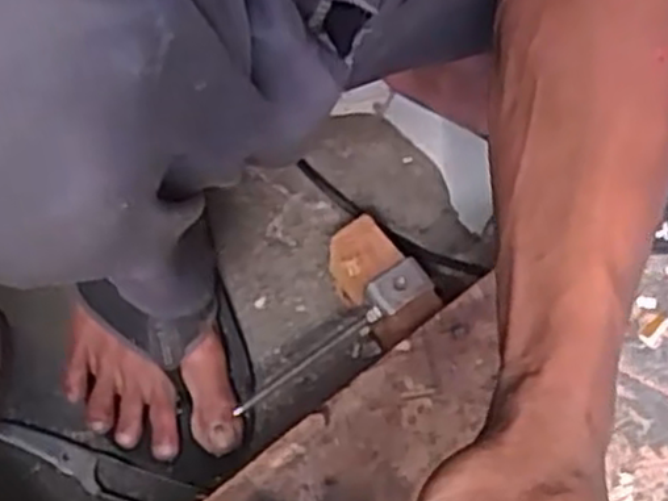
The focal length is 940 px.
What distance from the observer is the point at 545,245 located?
1.127 ft

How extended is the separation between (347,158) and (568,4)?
35.4 cm

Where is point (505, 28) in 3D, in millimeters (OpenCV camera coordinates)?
(71, -91, 397)

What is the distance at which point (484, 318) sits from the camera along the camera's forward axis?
553mm

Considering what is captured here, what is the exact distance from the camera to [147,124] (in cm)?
26.6

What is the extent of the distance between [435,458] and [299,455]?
0.078m

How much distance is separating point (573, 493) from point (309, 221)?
43.8 centimetres

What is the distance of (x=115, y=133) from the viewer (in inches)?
10.13

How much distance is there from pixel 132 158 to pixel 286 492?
0.299 m

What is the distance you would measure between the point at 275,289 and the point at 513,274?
34.9 centimetres

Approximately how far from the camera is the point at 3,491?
0.614 meters

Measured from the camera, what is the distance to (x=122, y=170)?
0.267 metres

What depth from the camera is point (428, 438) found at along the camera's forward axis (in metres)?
0.530

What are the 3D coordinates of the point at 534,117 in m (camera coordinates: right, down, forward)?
(0.078, -0.051, 0.371)

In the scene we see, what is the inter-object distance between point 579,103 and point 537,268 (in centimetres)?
6.5

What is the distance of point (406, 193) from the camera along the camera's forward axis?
2.302 ft

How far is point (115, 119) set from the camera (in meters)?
0.255

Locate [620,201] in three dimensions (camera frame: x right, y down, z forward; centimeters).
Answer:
(10.2, -1.7, 33.7)
